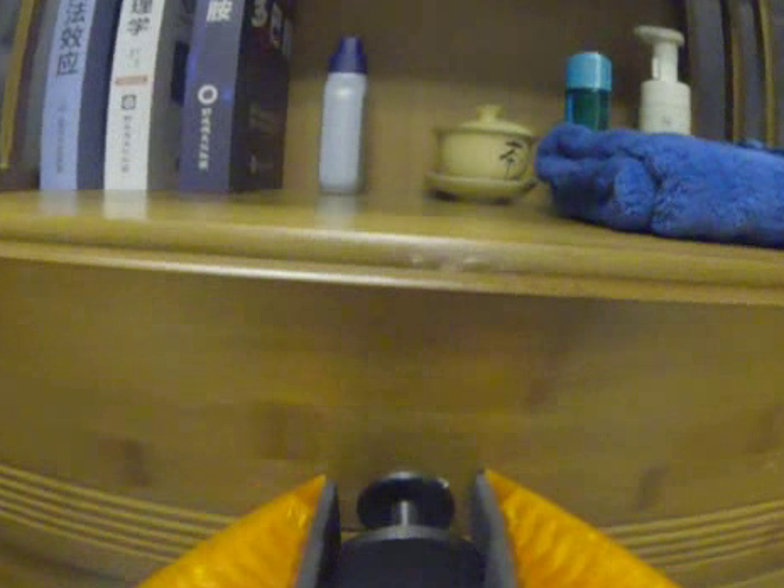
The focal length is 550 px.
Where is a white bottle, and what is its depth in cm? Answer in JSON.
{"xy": [347, 68], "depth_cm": 38.1}
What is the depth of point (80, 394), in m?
0.134
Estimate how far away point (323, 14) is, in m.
0.454
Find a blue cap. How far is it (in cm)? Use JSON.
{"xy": [587, 65], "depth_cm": 37.7}
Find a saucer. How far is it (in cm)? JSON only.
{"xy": [467, 186], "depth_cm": 38.7}
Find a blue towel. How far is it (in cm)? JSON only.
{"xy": [676, 186], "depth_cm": 19.6}
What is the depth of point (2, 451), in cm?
13.8
